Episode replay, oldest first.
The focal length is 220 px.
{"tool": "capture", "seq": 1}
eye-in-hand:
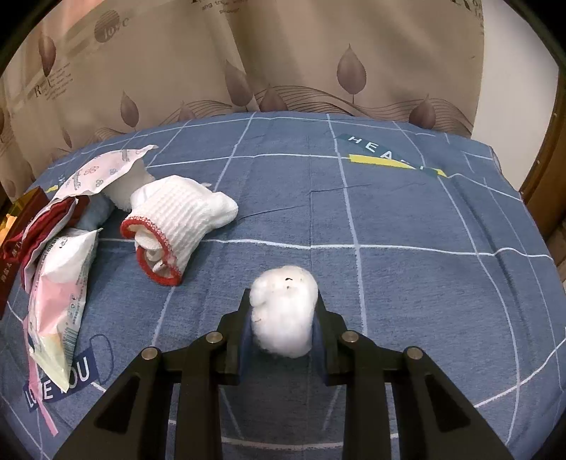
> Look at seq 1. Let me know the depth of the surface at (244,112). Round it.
0.33 metres.
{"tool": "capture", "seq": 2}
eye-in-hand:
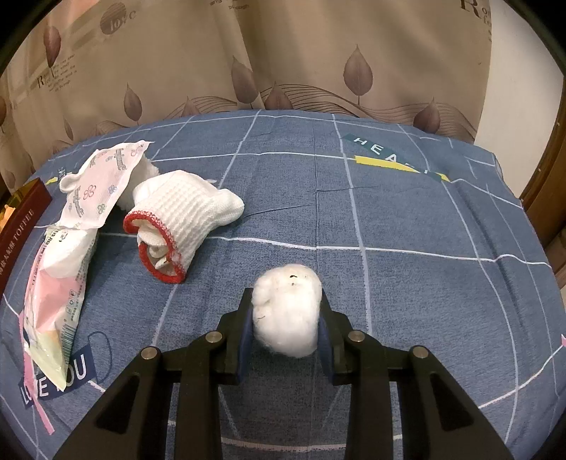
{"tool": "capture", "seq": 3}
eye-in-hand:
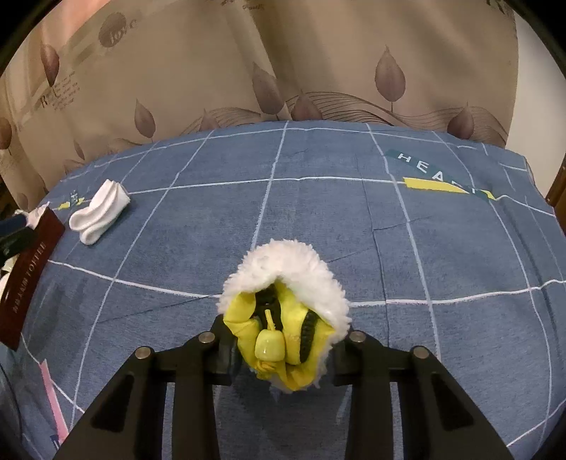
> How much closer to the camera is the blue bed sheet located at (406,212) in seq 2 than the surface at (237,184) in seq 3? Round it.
0.04 metres.
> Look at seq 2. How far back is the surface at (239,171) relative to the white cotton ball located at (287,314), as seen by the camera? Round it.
0.12 metres.
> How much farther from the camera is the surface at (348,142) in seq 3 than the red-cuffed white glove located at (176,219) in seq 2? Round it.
0.13 metres.
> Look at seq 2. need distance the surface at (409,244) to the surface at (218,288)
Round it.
0.14 metres.
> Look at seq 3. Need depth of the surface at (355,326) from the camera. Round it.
0.11 metres.
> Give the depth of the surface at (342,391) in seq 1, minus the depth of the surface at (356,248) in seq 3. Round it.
-0.06 metres.
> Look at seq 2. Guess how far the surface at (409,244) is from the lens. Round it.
0.15 metres.
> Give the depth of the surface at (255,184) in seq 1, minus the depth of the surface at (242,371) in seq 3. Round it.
0.10 metres.
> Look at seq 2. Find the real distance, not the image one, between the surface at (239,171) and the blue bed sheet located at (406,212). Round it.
0.16 metres.
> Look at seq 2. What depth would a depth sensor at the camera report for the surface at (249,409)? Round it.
0.08 metres.
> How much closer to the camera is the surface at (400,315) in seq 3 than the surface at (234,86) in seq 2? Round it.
0.18 metres.
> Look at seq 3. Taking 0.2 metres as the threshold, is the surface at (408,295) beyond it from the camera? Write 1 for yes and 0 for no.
0
